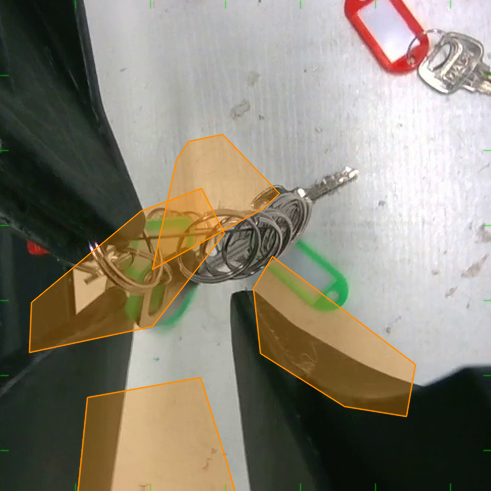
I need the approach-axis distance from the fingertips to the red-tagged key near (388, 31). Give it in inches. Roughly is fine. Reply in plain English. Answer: Approximately 5 in.
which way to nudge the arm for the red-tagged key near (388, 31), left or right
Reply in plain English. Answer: Looks like right.
